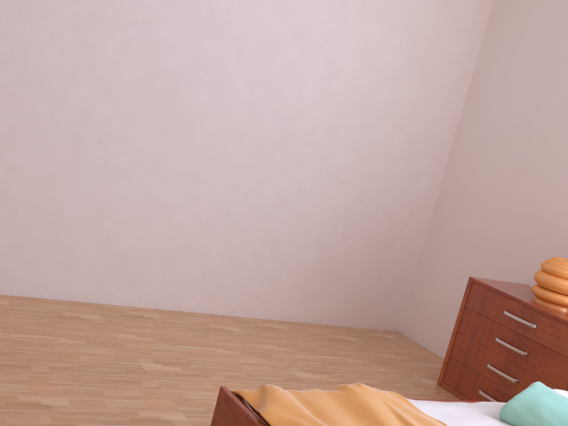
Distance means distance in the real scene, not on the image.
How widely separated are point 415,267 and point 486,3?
168cm

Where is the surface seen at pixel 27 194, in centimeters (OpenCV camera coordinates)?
(-127, -9, 407)

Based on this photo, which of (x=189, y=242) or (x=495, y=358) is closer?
(x=495, y=358)

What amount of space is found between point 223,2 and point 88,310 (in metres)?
1.73

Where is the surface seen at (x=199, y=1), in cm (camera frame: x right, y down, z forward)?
(-43, -107, 427)

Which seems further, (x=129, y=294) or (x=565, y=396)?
(x=129, y=294)

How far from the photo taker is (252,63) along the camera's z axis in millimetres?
4492

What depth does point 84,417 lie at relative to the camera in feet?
9.75

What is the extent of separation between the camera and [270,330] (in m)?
4.71

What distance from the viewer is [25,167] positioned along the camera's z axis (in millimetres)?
4035

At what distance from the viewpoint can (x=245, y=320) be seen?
4.79 metres

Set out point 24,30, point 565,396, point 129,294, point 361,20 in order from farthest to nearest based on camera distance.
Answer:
point 361,20 → point 129,294 → point 24,30 → point 565,396

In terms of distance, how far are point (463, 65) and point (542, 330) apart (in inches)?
75.2

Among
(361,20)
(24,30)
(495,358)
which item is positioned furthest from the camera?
(361,20)

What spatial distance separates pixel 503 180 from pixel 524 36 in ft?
2.74

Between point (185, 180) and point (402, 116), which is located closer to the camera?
point (185, 180)

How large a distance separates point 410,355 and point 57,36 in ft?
8.78

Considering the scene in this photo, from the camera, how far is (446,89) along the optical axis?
5163mm

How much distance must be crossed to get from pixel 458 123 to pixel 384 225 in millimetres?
798

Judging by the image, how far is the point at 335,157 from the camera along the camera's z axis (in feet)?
16.0

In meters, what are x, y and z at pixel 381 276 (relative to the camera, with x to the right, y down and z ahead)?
(0.62, 0.41, 5.27)

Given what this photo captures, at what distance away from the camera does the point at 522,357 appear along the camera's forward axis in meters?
4.03

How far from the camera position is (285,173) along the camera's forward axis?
15.6 ft
